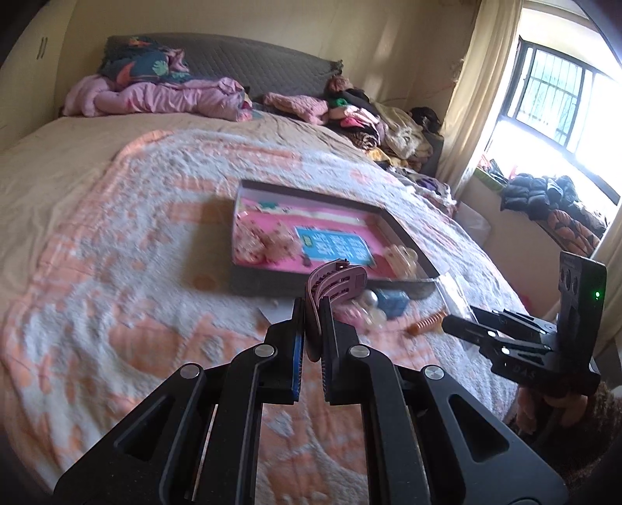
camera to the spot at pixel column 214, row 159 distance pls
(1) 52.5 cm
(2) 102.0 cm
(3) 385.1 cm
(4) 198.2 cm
1
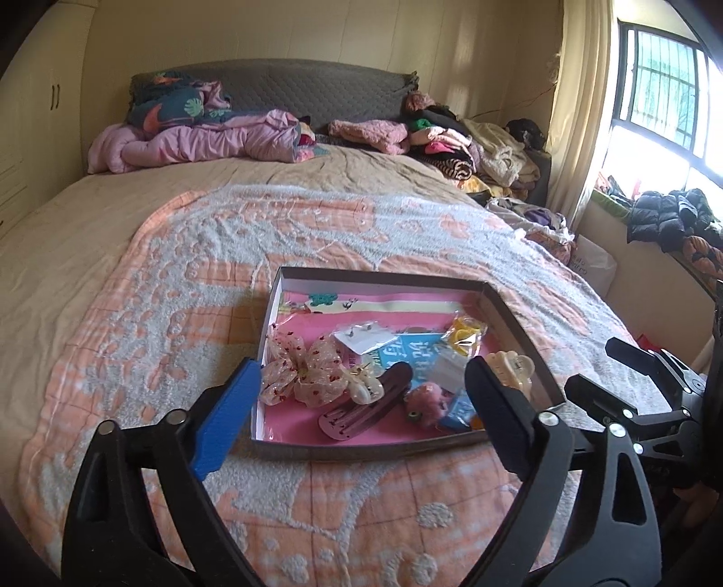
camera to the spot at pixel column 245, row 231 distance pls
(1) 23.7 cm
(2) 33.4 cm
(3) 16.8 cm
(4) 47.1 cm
4
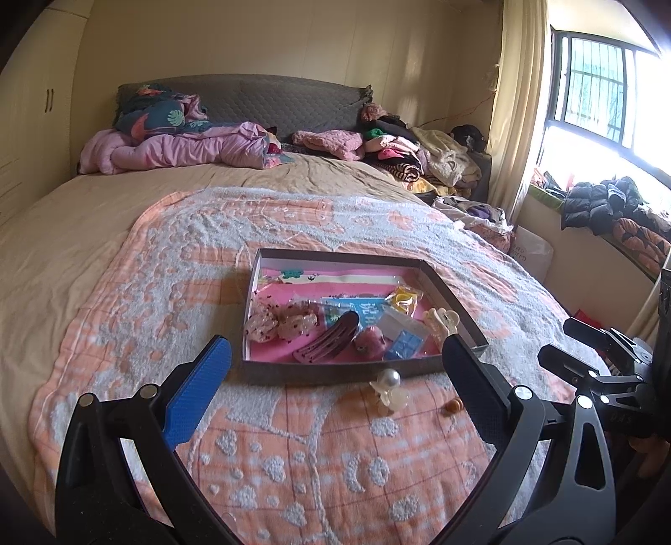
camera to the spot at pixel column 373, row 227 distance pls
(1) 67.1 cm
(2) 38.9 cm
1
